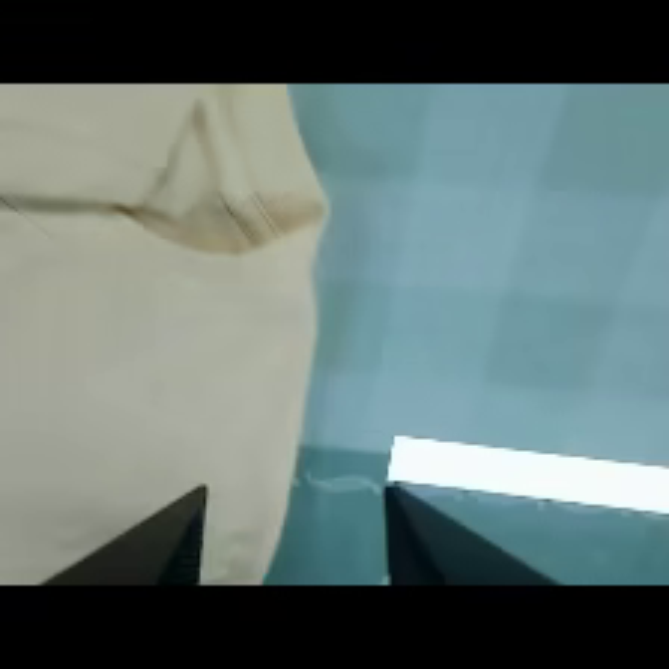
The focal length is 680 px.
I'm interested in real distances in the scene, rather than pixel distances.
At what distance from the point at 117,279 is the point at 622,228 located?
0.617 ft

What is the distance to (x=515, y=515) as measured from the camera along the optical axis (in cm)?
32.1

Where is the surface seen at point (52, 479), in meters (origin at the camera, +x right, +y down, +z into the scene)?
(-0.113, 0.051, 0.325)

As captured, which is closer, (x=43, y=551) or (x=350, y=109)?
(x=350, y=109)

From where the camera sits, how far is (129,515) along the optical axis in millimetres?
335

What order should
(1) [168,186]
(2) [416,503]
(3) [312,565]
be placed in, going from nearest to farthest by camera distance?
(2) [416,503], (1) [168,186], (3) [312,565]

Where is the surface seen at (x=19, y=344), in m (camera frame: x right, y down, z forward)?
(-0.114, -0.011, 0.287)

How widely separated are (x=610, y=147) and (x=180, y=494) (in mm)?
229

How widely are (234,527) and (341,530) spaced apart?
5.2 centimetres

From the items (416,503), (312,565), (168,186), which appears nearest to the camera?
(416,503)

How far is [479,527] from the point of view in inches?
12.82

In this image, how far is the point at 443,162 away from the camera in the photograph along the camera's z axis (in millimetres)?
237

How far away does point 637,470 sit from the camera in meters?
0.301

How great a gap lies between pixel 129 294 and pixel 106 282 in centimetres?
1.0

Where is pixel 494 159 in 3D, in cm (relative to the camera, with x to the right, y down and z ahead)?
(7.0, -7.3, 23.5)

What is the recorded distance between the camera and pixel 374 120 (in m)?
0.232

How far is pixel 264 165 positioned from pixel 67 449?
0.161 m

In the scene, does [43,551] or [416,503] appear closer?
[416,503]

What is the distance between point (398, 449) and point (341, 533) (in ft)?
0.188

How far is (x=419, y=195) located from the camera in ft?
0.797

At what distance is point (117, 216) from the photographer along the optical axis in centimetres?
25.6

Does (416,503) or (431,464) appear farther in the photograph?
(431,464)

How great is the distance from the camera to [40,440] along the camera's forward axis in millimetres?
314
